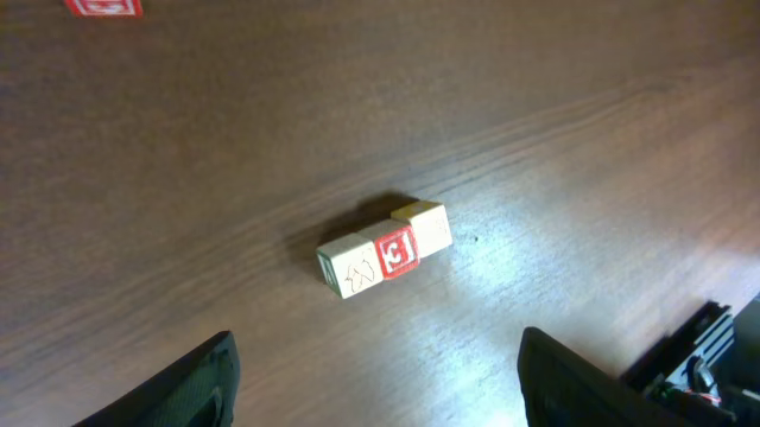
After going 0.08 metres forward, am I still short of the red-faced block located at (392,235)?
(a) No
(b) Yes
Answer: (b)
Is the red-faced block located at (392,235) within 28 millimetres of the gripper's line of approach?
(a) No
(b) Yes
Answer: (a)
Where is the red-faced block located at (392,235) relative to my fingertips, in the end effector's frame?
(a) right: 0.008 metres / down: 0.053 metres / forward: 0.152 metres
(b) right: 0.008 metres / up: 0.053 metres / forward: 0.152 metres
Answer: (a)
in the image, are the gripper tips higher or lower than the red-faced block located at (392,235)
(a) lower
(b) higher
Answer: (a)
